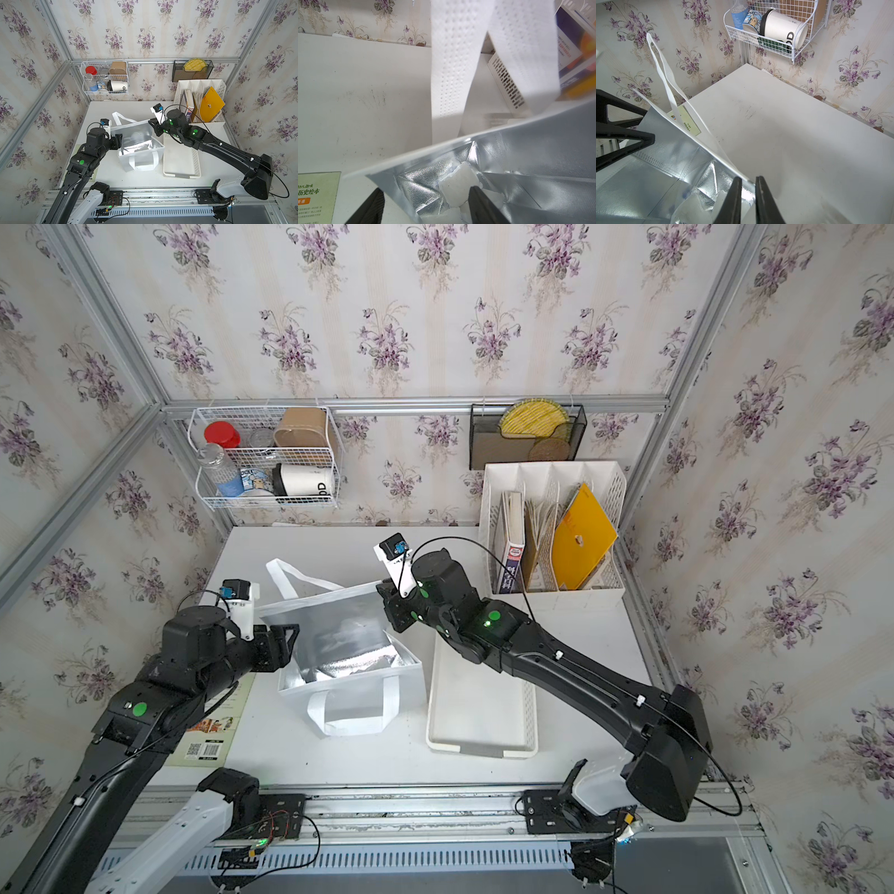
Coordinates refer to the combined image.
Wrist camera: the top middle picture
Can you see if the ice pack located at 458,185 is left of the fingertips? Nope
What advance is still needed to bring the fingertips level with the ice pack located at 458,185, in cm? 15.0 cm
